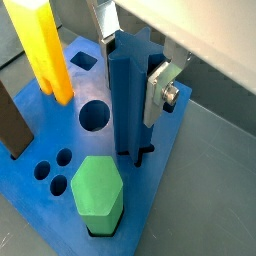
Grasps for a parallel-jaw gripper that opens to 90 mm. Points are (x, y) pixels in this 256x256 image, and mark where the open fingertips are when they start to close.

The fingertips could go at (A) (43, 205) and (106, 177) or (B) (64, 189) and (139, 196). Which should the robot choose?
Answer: B

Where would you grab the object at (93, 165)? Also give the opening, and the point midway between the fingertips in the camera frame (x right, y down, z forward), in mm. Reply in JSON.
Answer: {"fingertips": [[69, 220], [130, 184]], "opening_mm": 60, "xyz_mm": [-22, 51, 144]}

